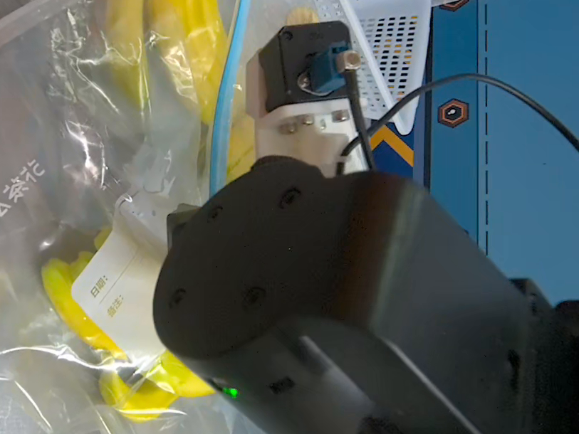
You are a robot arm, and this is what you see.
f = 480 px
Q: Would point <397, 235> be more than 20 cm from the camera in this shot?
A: No
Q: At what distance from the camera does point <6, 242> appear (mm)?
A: 284 mm
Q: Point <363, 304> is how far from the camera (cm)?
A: 9.7 cm
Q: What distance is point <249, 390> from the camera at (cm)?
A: 11.4 cm
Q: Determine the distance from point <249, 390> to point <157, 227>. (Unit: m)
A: 0.243 m
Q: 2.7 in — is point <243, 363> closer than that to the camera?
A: No
